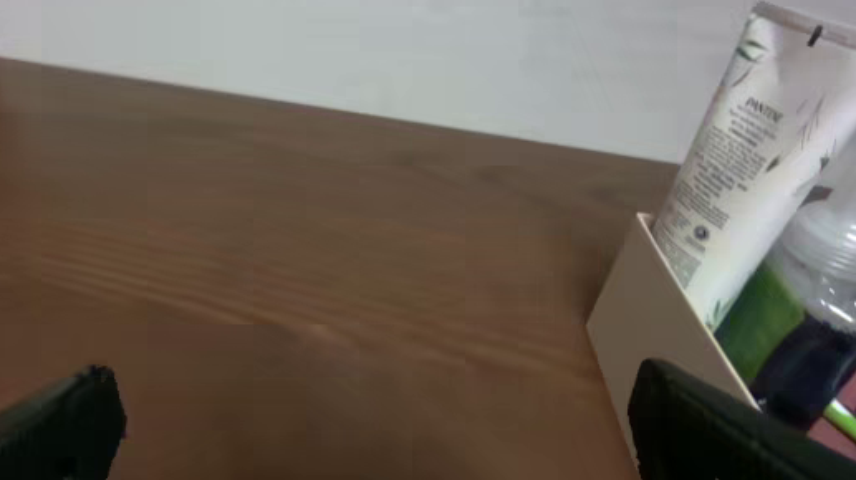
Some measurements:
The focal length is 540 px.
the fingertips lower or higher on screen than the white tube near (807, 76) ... lower
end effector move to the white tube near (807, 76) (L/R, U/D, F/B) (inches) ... 7.4 to the right, then 0.8 up, then 6.1 forward
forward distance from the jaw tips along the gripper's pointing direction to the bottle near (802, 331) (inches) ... 5.0
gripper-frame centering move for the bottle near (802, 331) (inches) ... 8.1 to the right, then 3.7 down
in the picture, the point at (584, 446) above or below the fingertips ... below
